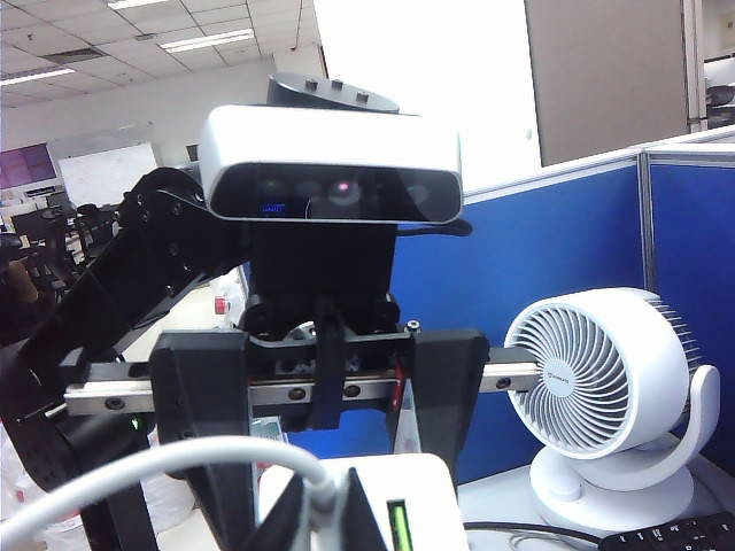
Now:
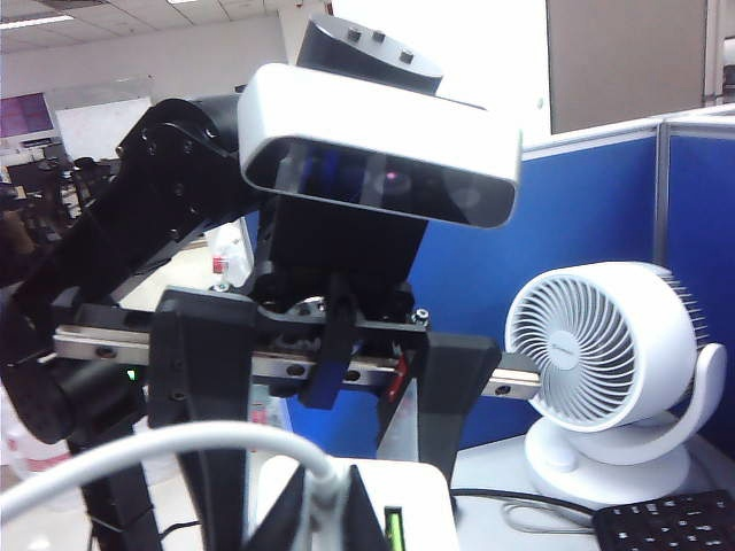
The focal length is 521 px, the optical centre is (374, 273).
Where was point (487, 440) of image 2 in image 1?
[492, 471]
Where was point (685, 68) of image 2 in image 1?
[669, 92]
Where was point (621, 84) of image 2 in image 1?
[608, 111]
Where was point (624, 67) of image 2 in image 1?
[609, 94]
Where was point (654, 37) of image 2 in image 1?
[636, 64]
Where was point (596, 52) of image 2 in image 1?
[581, 81]
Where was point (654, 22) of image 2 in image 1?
[635, 50]
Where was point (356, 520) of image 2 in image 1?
on the gripper
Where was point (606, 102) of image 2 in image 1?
[595, 129]
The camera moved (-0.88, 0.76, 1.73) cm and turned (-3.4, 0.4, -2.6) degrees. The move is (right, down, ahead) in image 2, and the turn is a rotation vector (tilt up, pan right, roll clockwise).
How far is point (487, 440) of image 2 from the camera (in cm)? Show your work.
In image 1: (492, 471)
Lens distortion: small
With the camera's turn undone = (492, 471) rotated by (3.4, -0.4, 2.6) degrees = (478, 441)
Disparity in x = 478 - 487 = -9 px, too small to triangulate
Depth by eye ≈ 69.3 cm
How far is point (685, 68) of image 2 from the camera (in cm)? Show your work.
In image 1: (669, 92)
Lens distortion: small
With the camera's turn undone = (669, 92) rotated by (3.4, -0.4, 2.6) degrees = (679, 71)
Disparity in x = 679 - 685 = -6 px, too small to triangulate
Depth by eye ≈ 185.0 cm
